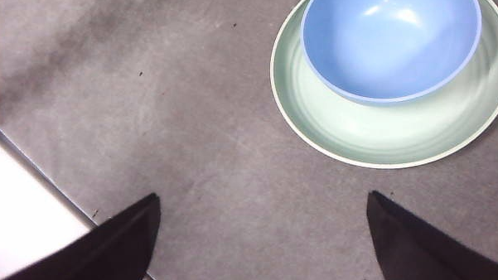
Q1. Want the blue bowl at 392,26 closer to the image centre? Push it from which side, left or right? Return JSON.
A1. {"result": "right"}

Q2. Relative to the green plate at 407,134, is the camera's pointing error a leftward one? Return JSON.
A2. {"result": "yes"}

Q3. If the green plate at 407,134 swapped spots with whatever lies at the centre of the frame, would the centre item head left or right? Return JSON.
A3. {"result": "right"}

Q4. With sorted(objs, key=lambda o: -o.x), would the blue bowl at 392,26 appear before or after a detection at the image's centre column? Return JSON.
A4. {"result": "before"}

